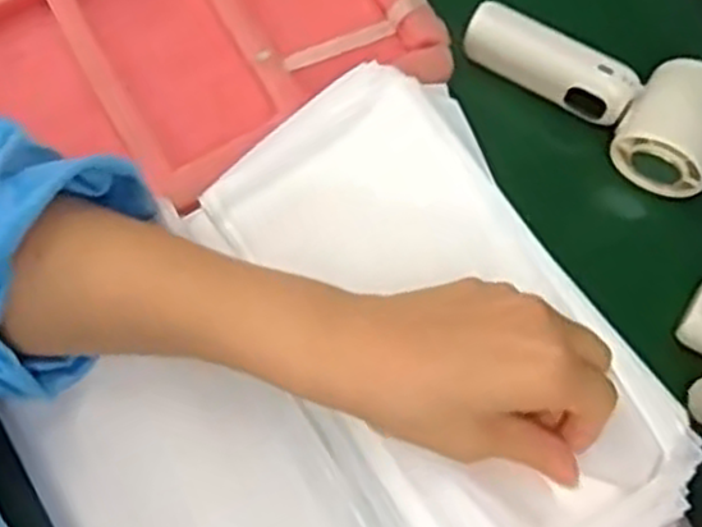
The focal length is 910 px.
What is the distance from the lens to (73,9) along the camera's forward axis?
522 millimetres

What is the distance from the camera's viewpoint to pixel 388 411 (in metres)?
0.361

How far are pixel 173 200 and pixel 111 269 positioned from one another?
0.317 feet

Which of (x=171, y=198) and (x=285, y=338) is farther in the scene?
(x=171, y=198)

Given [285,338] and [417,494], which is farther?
[417,494]

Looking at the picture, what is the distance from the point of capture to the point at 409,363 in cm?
36.0

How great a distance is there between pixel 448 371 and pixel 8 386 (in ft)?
0.628

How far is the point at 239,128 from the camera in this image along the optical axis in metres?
0.492

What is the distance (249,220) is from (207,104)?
0.099 meters

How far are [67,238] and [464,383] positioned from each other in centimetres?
18.2

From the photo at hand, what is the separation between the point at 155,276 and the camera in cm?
38.0

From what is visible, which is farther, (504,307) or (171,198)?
(171,198)

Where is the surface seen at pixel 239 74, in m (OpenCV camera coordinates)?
(-0.063, -0.106, 0.507)

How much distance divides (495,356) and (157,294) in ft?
0.460

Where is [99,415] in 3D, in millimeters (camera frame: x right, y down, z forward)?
(-123, 74, 437)

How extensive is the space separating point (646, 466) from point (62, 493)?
0.890 ft

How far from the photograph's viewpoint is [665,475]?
0.414 metres

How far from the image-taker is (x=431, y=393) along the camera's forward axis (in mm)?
359

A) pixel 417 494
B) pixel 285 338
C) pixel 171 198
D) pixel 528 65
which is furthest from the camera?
pixel 528 65

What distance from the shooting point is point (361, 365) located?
1.183 feet

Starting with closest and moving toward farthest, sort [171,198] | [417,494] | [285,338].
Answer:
[285,338] < [417,494] < [171,198]

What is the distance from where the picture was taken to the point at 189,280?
1.240 ft

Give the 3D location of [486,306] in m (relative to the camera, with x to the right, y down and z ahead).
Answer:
(0.055, 0.017, 0.372)
